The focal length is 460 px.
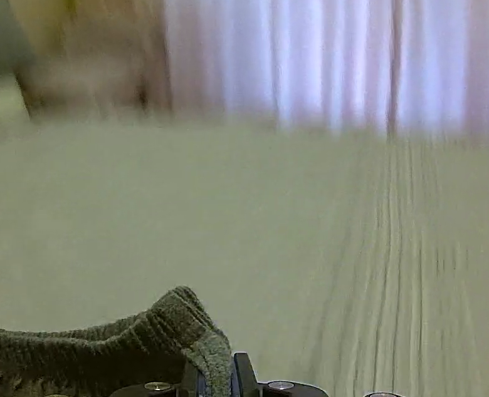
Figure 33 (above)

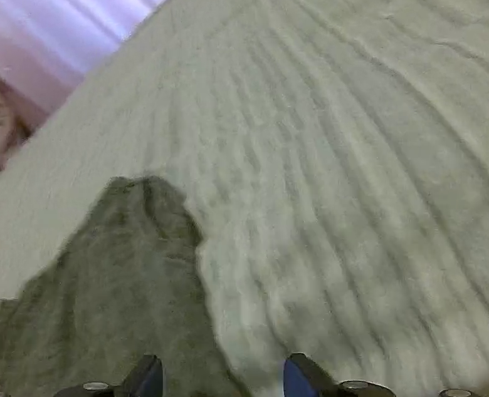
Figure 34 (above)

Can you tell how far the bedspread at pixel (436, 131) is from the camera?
Its depth is about 0.6 ft.
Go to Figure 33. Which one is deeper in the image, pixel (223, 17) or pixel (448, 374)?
Pixel (223, 17) is the more distant one.
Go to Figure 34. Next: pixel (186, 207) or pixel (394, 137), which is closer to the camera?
Pretty sure it's pixel (394, 137).
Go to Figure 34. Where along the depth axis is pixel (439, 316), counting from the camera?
Close to 0.4 ft.
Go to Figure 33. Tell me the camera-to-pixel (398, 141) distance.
It's 3.8 ft away.
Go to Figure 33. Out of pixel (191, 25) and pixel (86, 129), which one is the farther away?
Looks like pixel (191, 25).
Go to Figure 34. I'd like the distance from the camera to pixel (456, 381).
Roughly 0.3 ft.
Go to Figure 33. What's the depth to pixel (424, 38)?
5.5 ft or so.
